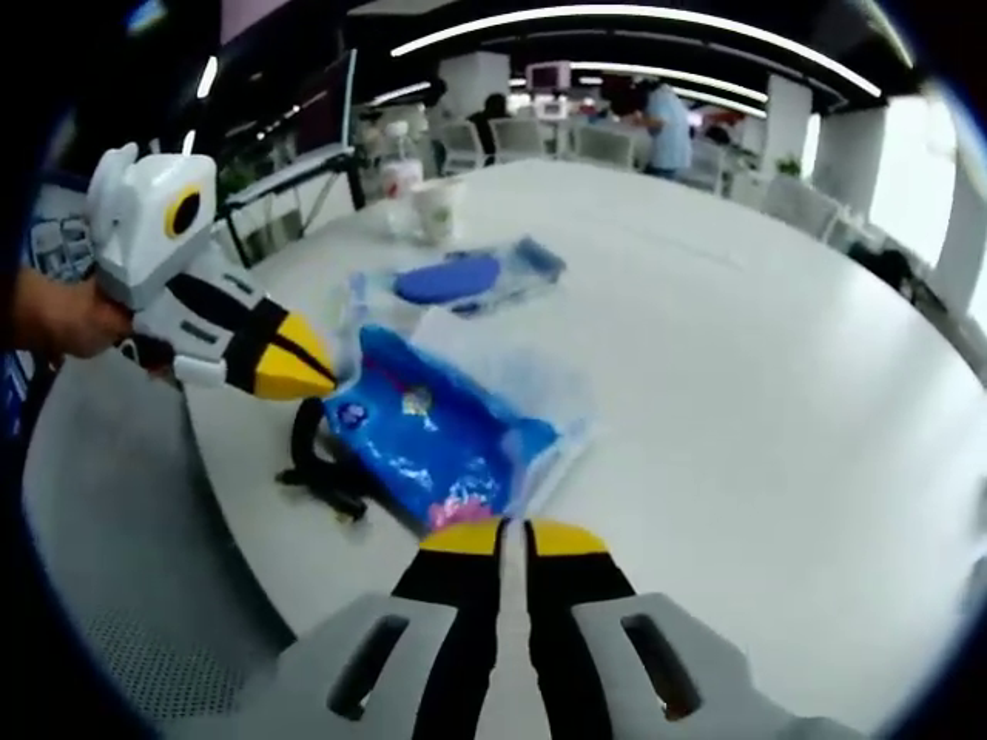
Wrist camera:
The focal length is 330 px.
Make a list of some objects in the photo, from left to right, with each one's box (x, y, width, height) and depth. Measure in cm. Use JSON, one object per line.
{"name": "clear plastic bottle", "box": [381, 120, 43, 119], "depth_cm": 36.7}
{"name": "paper cup", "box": [412, 179, 52, 66], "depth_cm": 35.6}
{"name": "white chair", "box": [435, 120, 51, 56], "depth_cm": 233.5}
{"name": "white chair", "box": [490, 119, 59, 44], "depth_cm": 216.7}
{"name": "white chair", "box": [571, 125, 64, 45], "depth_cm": 196.7}
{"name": "white chair", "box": [679, 140, 47, 56], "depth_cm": 195.0}

